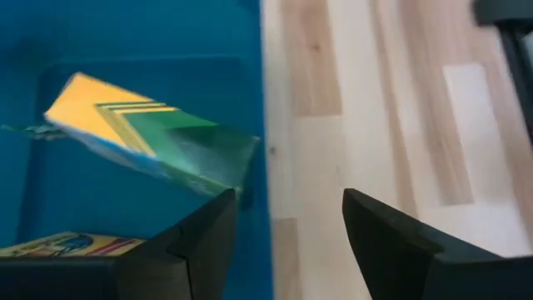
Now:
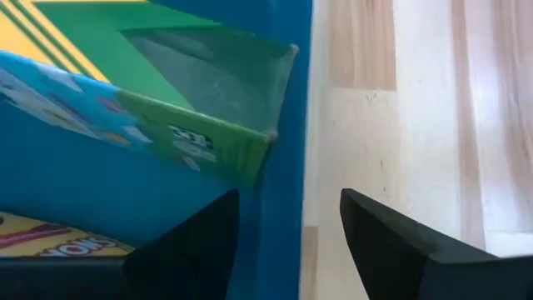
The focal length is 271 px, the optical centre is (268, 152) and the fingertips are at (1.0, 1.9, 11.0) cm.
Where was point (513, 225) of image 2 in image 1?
[436, 200]
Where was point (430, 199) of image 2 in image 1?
[376, 189]
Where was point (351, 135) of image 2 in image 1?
[313, 150]
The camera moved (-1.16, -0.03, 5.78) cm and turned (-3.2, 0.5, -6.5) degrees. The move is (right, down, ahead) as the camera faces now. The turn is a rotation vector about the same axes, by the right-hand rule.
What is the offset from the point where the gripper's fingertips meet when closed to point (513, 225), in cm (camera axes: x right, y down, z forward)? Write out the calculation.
Match in image 1: (436, 200)
Lens distortion: small
Corrected for the turn = (436, 200) rotated by (3.2, -0.5, 6.5) degrees = (426, 203)
Parallax in x = 426 - 513 = -87 px
Pixels from centre = 426 - 268 = 158 px
Depth = (focal length * move right - pixels from centre * move ahead) / parallax = (271 * (-1.16) - 158 * 5.78) / (-87) = (-314.36 - 913.24) / (-87) = -1227.6 / (-87) = 14.1 cm
Right of the camera ~ 13.0 cm
Down from the camera ~ 3.8 cm
Offset = (right, down, depth) - fingertips = (13.0, 3.8, 14.1) - (1.0, 1.9, 11.0) = (12.0, 1.9, 3.1) cm
Would closing now pinch that exact spot? no
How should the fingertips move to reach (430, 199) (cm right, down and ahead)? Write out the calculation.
Match in image 1: (376, 189)
Lens distortion: small
Corrected for the turn = (376, 189) rotated by (3.2, -0.5, 6.5) degrees = (369, 185)
Parallax in x = 369 - 430 = -61 px
Pixels from centre = 369 - 268 = 101 px
Depth = (focal length * move right - pixels from centre * move ahead) / parallax = (271 * (-1.16) - 101 * 5.78) / (-61) = (-314.36 - 583.78) / (-61) = -898.14 / (-61) = 14.7 cm
Right of the camera = (x - centre x) * depth / focal length = (430 - 268) * 14.7 / 271 = 8.8 cm
Down from the camera = (y - centre y) * depth / focal length = (199 - 152) * 14.7 / 271 = 2.5 cm
Offset = (right, down, depth) - fingertips = (8.8, 2.5, 14.7) - (1.0, 1.9, 11.0) = (7.8, 0.6, 3.7) cm
Would closing now pinch that exact spot? no
